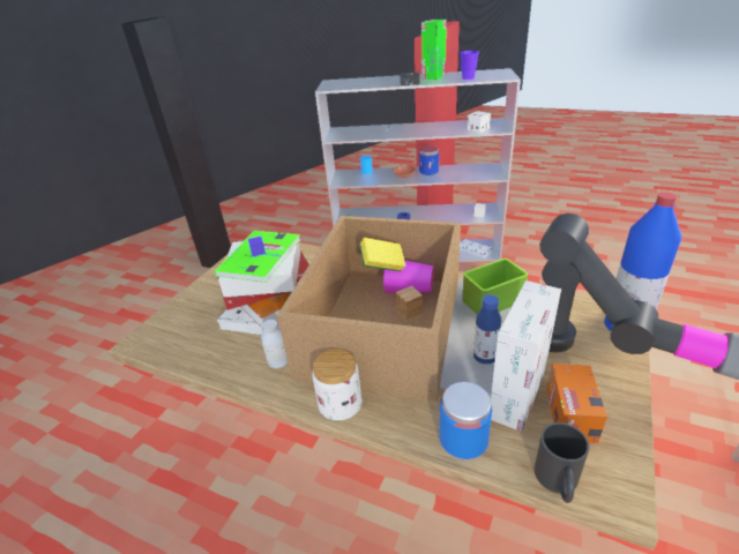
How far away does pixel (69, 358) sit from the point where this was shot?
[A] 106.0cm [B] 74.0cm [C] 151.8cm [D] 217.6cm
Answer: D
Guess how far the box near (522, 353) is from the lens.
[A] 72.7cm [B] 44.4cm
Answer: A
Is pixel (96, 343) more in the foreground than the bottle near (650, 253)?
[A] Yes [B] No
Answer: B
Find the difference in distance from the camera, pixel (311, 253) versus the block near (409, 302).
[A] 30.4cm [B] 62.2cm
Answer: A
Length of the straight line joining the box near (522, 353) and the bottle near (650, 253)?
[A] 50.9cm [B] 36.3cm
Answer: B
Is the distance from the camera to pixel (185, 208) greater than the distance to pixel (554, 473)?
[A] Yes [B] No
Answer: A
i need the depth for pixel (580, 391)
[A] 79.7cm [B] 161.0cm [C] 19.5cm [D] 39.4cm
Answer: A
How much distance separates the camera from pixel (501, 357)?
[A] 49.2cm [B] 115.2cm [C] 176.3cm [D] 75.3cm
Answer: D
